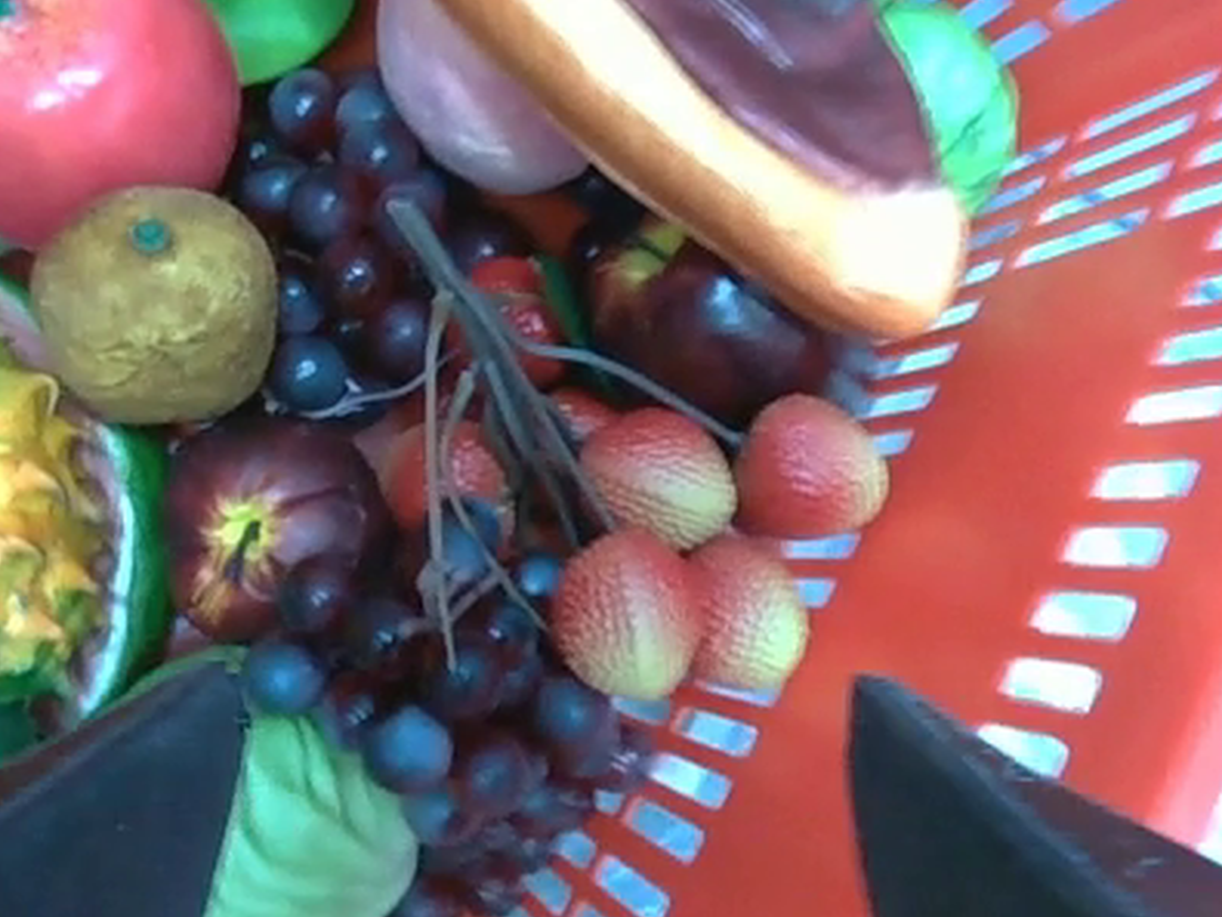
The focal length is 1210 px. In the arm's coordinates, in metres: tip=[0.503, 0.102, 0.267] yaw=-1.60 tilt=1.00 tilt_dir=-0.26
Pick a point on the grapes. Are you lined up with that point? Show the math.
Grapes: pixel (381, 686)
Where the gripper would land if lowered straight down: (362, 670)
Gap right in the picture ≈ 0.004 m
Gap up in the picture ≈ -0.004 m
Picture right, in the arm's axes = (cos(yaw), sin(yaw)) = (cos(-1.60), sin(-1.60)) = (-0.029, -1.000)
Picture up, in the arm's axes = (-sin(yaw), cos(yaw)) = (1.000, -0.029)
Move = gap right * picture right + gap up * picture up = 0.004 * (-0.029, -1.000) + (-0.004) * (1.000, -0.029) = (-0.004, -0.004) m
New position = tip + move = (0.503, 0.102) + (-0.004, -0.004) = (0.499, 0.098) m
Distance to move = sqrt((-0.004)^2 + (-0.004)^2) = 0.006 m
Lined up (within 0.02 m)? 0.006 < 0.02, so yes
